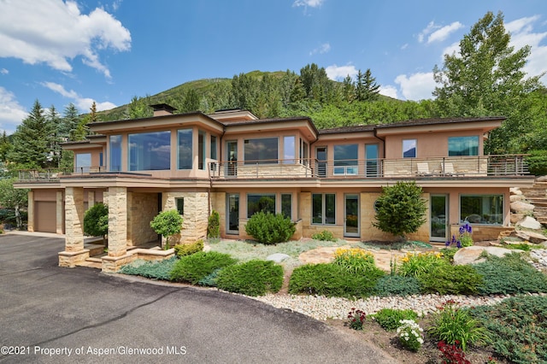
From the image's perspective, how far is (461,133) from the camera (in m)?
15.1

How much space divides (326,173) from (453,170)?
7.85 metres

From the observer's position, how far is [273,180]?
14398mm

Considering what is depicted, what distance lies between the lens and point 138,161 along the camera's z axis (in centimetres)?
1556

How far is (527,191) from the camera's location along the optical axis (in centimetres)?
1920

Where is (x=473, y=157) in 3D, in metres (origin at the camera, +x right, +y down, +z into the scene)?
(12.22, -1.49, 14.31)

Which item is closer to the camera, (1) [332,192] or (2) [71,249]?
(2) [71,249]

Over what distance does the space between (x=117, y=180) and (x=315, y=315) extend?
10357 mm

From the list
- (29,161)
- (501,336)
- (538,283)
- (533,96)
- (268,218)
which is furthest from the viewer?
(29,161)

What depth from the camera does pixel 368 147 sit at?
58.4 feet

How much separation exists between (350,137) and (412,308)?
42.9ft

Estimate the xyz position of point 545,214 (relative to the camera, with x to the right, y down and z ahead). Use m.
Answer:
(18.97, 2.23, 16.28)

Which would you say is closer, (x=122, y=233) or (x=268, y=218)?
(x=122, y=233)

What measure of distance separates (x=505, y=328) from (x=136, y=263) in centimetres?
1343

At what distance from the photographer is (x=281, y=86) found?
68625mm

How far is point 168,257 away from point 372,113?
144 feet

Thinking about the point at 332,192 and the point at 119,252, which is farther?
the point at 332,192

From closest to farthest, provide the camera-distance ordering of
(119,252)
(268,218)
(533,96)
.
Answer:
(119,252) → (268,218) → (533,96)

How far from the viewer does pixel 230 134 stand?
1675 cm

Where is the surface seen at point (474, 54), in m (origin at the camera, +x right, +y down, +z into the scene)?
(23.20, -14.73, 26.94)

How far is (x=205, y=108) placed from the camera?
5256 centimetres

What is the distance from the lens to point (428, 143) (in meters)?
15.6

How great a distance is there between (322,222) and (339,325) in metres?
9.80
